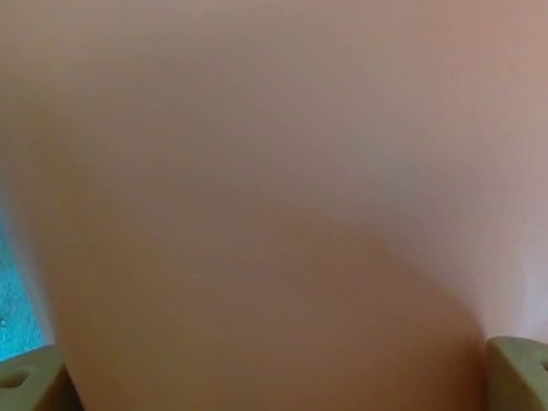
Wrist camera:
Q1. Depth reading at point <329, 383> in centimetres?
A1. 8.9 cm

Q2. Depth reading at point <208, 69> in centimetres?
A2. 7.8 cm

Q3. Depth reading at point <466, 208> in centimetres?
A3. 9.2 cm

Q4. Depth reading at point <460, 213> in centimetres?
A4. 9.2 cm

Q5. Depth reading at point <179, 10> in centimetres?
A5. 7.6 cm

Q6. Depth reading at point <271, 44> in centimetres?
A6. 8.0 cm

